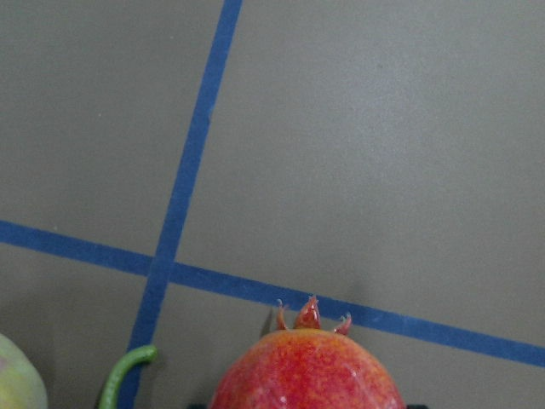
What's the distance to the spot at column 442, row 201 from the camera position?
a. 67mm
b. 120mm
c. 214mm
c
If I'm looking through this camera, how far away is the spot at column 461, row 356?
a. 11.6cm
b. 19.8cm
b
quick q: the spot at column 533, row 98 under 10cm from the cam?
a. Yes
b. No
b
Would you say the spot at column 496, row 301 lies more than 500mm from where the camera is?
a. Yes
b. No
b
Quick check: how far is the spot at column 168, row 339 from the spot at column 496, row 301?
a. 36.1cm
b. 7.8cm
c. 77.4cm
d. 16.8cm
d
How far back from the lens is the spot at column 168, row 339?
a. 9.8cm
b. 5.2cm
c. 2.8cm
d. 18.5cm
d
